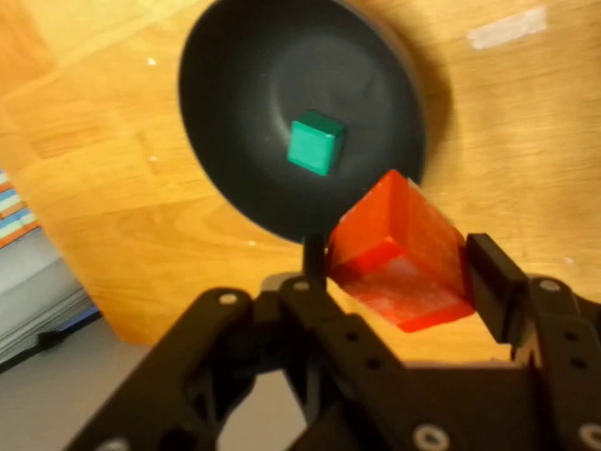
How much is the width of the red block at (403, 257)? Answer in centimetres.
5.1
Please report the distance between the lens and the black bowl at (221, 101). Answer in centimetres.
35.3
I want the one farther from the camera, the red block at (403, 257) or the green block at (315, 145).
green block
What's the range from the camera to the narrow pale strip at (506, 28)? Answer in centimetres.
26.6
